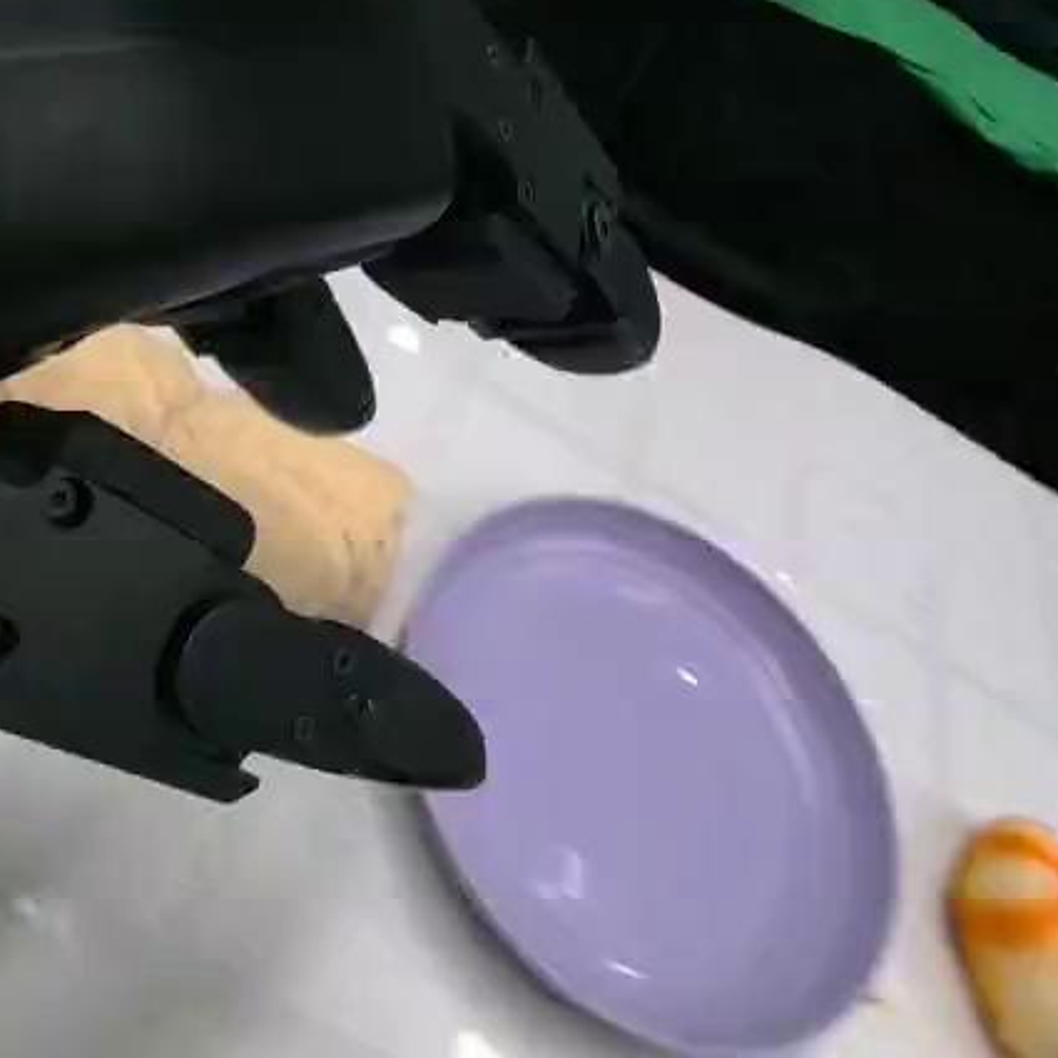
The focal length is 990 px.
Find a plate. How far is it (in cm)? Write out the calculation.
Pixel: (658, 797)
Edges: (446, 555), (851, 1001)
Size in pixels = √((851 - 446)² + (1001 - 555)²) = 602 px
Real size ≈ 19.7 cm
Distance from the camera = focal length × real size / size in pixels = 990 × 19.7 / 602 = 32.4 cm
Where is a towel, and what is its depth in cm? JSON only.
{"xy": [262, 469], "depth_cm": 29.7}
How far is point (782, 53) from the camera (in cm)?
78.7
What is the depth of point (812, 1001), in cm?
30.9
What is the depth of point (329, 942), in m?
0.27
